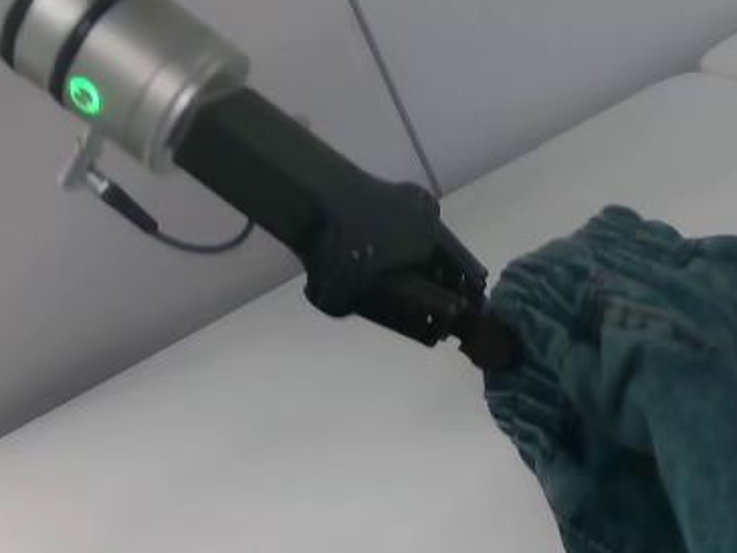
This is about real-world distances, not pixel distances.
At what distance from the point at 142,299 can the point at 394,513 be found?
35.3 centimetres

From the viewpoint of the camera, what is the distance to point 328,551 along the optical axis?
0.523 metres

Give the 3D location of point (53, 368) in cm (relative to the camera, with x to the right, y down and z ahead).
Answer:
(-21.0, 6.2, 82.8)

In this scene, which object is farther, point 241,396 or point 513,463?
point 241,396

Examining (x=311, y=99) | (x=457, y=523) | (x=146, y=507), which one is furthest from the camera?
(x=311, y=99)

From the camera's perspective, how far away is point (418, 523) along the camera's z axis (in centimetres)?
51.2

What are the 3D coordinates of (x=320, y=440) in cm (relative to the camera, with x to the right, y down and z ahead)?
(-2.4, 8.3, 61.4)

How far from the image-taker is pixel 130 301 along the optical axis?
2.706ft

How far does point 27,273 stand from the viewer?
31.48 inches

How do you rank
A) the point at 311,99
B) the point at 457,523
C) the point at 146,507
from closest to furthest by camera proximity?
the point at 457,523
the point at 146,507
the point at 311,99

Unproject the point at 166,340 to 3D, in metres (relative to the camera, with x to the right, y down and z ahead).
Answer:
(-0.138, 0.044, 0.842)

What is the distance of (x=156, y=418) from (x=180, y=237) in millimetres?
142

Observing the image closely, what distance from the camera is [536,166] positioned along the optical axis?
2.684 feet

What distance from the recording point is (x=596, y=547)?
0.425m

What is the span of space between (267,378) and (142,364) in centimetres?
13.9

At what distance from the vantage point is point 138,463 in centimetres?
68.3

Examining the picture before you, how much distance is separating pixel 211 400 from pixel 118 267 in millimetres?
145

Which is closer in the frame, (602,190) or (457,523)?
(457,523)

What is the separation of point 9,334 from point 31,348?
0.017 m

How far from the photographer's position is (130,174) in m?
0.798

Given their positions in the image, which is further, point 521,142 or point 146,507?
point 521,142

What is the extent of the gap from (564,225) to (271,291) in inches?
8.71

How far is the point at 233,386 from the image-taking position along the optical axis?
0.718 meters
